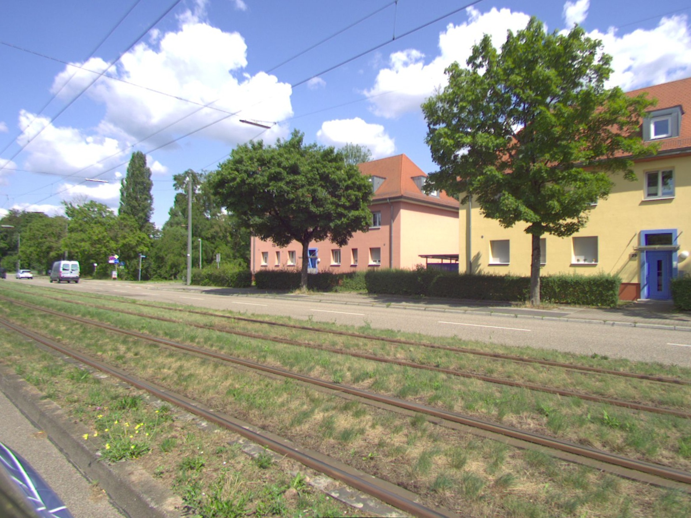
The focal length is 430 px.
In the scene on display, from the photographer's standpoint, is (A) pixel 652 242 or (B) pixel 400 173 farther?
(B) pixel 400 173

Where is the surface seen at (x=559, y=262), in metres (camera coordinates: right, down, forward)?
(11.13, 0.17, 21.97)

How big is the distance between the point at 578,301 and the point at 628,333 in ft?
24.7

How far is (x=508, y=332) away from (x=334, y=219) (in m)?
16.1

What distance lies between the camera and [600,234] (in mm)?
20631

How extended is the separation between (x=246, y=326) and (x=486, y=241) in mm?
17960

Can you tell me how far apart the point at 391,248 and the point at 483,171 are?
611 inches

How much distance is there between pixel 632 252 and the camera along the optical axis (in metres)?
19.7

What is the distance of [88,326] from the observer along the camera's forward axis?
1061cm

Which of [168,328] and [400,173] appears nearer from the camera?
[168,328]

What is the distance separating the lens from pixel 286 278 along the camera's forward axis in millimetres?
31328

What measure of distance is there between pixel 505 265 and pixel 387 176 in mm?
15466

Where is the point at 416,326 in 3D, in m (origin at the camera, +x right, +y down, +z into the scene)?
(1.94, 1.79, 11.59)

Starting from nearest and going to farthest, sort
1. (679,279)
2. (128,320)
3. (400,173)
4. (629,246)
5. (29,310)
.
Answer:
(128,320)
(29,310)
(679,279)
(629,246)
(400,173)

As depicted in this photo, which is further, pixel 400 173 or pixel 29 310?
pixel 400 173

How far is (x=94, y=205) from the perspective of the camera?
2769 inches

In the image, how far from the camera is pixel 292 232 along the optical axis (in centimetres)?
2787

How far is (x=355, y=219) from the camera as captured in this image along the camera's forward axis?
84.6ft

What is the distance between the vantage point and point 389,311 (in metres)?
18.1

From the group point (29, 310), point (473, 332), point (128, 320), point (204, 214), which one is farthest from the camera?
point (204, 214)

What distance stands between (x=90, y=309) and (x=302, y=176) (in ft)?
42.5

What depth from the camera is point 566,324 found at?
42.8ft

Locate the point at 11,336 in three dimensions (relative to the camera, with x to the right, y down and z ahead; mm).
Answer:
(-6584, 1494, 8815)
